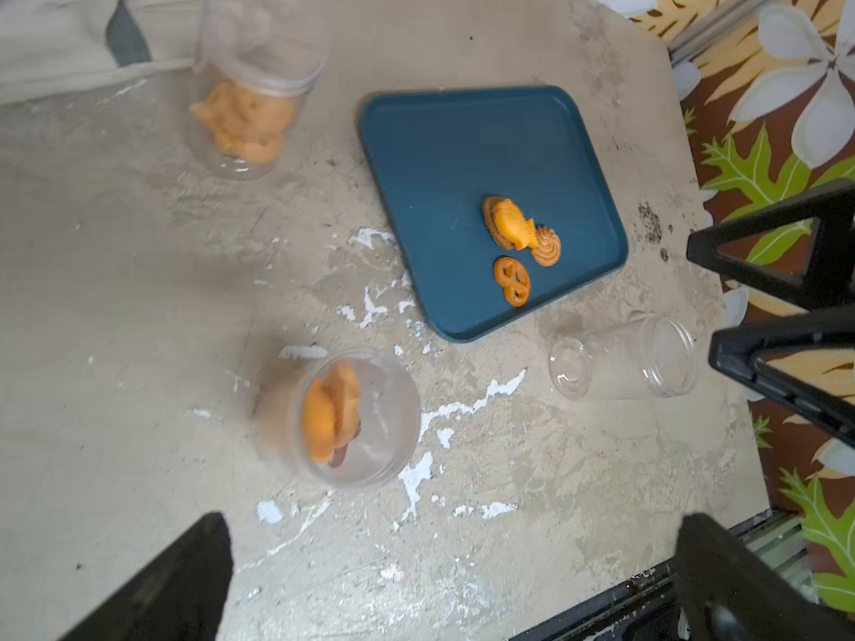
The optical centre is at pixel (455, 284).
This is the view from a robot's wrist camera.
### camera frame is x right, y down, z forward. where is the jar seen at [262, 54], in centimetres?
(-10.2, -11.5, 24.1)

